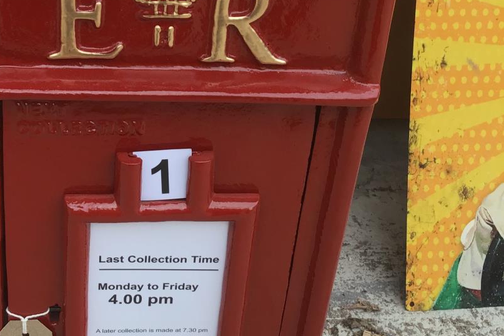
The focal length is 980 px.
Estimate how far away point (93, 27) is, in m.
0.583
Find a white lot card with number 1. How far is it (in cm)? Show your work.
Location: (164, 173)
Endpoints: (144, 200), (180, 148)
Size in the image = √((180 − 144)² + (200 − 148)²) = 63 px
Real size ≈ 4.1 cm
Depth = focal length × real size / size in the image = 980 × 4.1 / 63 = 63.8 cm
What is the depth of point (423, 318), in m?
0.954
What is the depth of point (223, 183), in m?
0.647
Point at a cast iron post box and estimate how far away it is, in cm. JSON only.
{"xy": [162, 7], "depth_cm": 57.8}
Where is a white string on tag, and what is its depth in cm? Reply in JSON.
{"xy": [22, 331], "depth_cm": 68.5}
